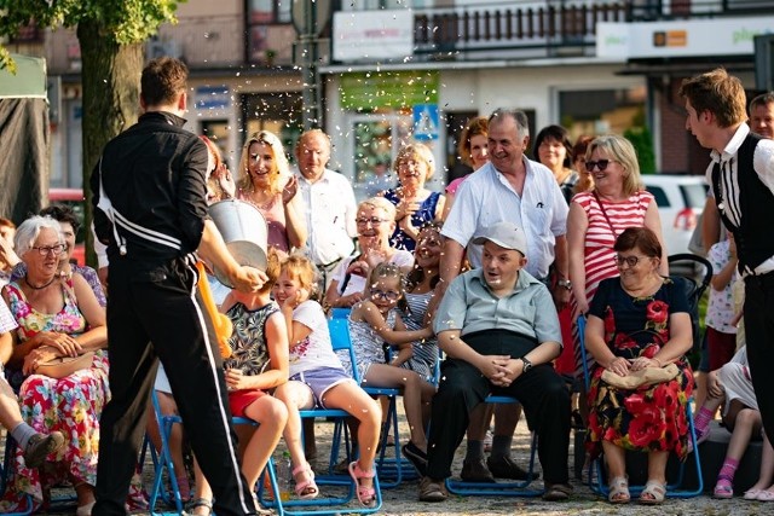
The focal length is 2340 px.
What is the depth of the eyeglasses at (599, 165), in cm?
1344.4
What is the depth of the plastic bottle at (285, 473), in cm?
1281.2
